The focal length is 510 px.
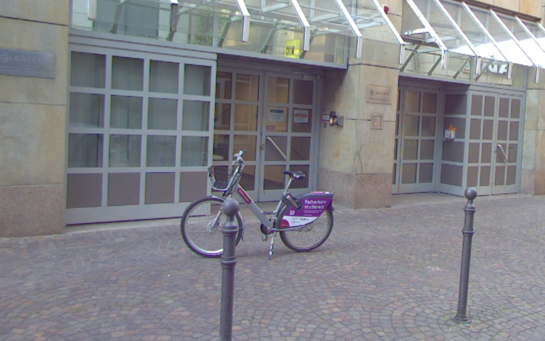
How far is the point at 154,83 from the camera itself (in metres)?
7.33

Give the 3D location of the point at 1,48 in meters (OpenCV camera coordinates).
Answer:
(-2.93, -1.29, 5.93)

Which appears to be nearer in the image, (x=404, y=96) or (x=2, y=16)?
(x=2, y=16)

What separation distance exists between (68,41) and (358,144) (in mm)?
4546

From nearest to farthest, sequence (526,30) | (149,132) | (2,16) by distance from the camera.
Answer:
(2,16) → (149,132) → (526,30)

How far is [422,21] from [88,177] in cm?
559

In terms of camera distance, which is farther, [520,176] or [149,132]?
[520,176]

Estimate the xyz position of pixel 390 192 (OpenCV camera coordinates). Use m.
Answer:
(2.44, 0.44, 10.34)

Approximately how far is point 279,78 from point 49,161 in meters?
5.71

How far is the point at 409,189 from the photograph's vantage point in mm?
10632

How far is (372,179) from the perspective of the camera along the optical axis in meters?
8.80

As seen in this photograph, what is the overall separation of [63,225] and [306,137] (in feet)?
14.1

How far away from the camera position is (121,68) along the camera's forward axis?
7.09m

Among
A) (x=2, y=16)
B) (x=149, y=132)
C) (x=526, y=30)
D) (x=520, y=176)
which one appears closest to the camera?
(x=2, y=16)

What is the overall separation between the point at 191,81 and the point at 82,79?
1.46m

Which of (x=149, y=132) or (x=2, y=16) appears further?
(x=149, y=132)

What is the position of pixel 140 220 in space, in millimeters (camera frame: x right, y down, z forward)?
(-1744, 640, 7201)

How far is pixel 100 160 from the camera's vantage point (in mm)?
6954

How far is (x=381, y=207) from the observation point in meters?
8.73

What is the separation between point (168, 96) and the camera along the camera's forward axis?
7.39 m

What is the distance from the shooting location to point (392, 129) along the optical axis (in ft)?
34.5

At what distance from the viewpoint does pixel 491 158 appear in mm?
10917

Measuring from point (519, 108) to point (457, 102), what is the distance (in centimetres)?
195
